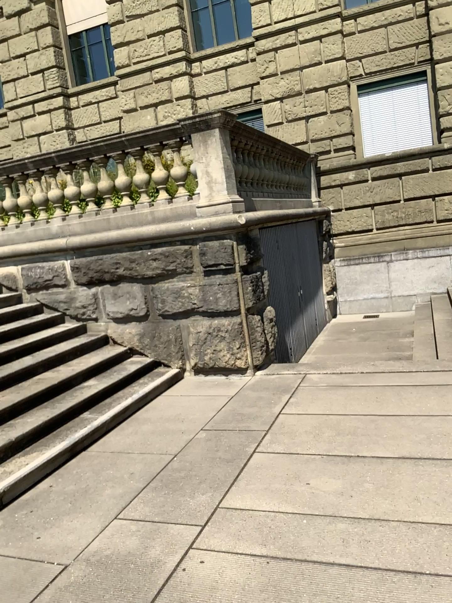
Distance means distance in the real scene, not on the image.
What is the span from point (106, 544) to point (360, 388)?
280 centimetres

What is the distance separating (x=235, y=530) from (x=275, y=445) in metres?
1.07

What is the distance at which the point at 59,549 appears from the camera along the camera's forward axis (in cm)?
278

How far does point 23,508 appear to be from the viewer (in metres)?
3.30

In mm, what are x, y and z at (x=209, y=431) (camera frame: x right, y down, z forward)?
(-127, 1126, 4168)

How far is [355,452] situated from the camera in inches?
136

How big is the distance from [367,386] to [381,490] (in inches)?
75.2

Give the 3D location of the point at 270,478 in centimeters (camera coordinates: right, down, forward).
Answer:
(30, 118, 324)

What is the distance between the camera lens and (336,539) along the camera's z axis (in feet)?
8.29

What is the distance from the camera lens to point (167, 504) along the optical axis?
3094mm

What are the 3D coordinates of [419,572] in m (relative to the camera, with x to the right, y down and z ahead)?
(0.86, 1.22, 2.22)

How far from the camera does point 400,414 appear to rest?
4.01 metres

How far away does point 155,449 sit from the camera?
393 cm

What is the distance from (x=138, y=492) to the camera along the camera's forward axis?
329 cm

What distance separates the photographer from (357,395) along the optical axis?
180 inches
